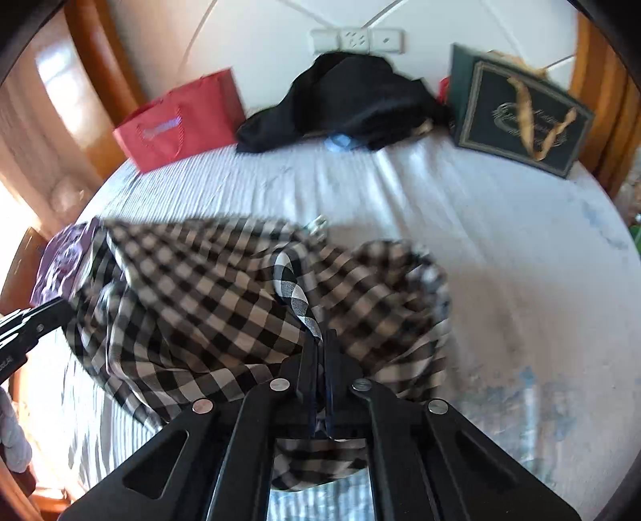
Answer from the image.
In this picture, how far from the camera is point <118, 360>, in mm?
approximately 95 mm
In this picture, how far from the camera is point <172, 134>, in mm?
approximately 365 mm
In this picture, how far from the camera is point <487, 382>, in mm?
approximately 168 mm
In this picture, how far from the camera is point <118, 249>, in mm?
approximately 124 mm
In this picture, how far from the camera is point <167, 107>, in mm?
approximately 311 mm
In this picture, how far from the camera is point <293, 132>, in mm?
approximately 337 mm
